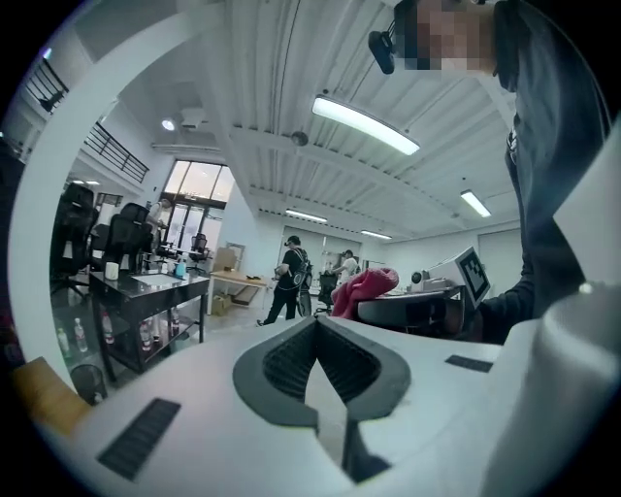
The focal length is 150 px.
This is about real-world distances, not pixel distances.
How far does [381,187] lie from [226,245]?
5.203 m

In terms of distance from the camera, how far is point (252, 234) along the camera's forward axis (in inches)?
204.17

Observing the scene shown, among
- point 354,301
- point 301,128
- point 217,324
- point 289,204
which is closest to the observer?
point 354,301

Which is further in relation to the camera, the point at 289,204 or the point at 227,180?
the point at 227,180

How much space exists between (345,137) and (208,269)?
17.333 ft

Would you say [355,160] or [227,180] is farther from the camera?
[227,180]

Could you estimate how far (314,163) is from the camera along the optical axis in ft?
7.984

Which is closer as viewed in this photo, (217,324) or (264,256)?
(217,324)

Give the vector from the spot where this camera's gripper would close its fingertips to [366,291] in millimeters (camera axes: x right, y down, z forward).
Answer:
(38, -12, 13)

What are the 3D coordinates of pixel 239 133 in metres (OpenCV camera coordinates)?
(-1.118, -1.672, 1.721)

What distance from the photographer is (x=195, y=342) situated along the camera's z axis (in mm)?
1253

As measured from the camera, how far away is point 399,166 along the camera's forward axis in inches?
81.08

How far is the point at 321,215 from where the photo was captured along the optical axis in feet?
14.251

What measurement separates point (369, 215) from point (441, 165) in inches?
102.13

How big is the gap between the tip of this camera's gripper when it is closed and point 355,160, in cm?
260.6

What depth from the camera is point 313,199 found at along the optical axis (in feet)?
12.719

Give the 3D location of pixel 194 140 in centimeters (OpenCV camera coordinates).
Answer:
(-464.3, -409.6, 397.7)

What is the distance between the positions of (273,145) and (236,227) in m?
4.010

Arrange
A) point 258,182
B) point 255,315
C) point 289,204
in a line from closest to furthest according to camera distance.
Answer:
point 255,315
point 258,182
point 289,204

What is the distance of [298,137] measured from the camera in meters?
1.442

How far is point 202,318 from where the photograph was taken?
1.284 meters

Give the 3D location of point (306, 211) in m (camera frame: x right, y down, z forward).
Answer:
(-0.246, -1.034, 4.290)

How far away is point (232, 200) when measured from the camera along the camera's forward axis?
200.18 inches

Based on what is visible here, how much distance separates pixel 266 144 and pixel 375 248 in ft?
17.600

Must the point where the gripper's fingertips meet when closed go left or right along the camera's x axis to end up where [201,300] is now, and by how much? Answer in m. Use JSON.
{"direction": "left", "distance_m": 1.219}

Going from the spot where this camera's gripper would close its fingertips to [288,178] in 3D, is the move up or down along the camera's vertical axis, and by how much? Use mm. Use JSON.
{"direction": "up", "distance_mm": 1526}

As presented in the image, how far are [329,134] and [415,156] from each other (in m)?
1.336
